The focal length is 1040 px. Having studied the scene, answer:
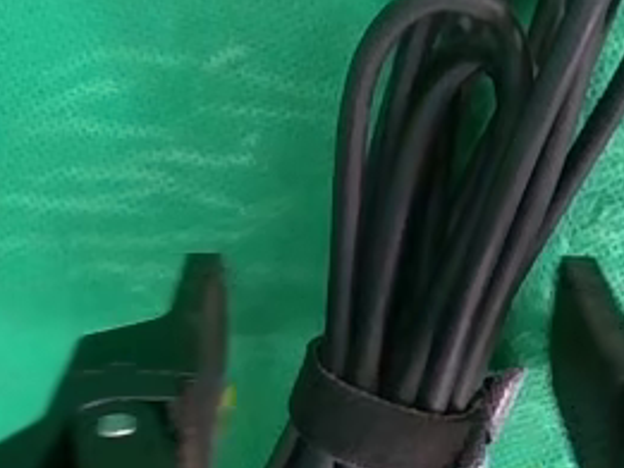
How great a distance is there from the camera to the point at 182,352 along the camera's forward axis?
0.439ft

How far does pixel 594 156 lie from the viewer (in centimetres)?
15.3

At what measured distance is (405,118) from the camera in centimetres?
14.7

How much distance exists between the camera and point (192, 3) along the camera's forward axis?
0.165 metres

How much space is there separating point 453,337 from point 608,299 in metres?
0.023

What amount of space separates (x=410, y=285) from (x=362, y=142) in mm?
24

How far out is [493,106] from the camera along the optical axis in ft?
0.507

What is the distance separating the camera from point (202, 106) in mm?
168

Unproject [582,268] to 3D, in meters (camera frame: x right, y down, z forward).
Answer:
(0.040, 0.005, 0.155)

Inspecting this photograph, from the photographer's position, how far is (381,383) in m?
0.156

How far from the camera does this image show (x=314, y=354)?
15.6 centimetres

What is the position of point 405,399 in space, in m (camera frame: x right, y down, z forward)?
(0.014, 0.025, 0.154)

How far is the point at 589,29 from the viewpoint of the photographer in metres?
0.139

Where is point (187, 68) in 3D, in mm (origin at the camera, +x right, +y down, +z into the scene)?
(-20, -26, 167)
